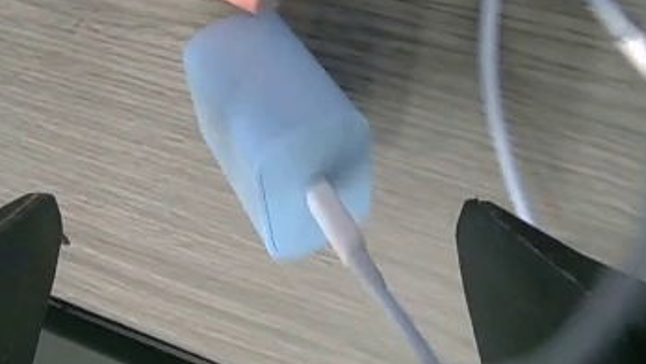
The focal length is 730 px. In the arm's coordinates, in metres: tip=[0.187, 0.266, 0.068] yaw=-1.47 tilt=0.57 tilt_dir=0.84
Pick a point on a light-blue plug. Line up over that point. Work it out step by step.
Light-blue plug: at (282, 137)
Where the gripper would land: (271, 196)
Gap right in the picture ~ 0.001 m
Gap up in the picture ~ 0.013 m
Picture right, in the arm's axes = (cos(yaw), sin(yaw)) = (cos(-1.47), sin(-1.47)) = (0.101, -0.995)
Picture up, in the arm's axes = (-sin(yaw), cos(yaw)) = (0.995, 0.101)
Move = gap right * picture right + gap up * picture up = 0.001 * (0.101, -0.995) + 0.013 * (0.995, 0.101) = (0.013, 0.000) m
Goal = tip + move = (0.187, 0.266) + (0.013, 0.000) = (0.200, 0.266) m
Length of the move = sqrt(0.013**2 + 0.000**2) = 0.013 m
Lined up already (within 0.02 m)? 0.013 < 0.02, so yes
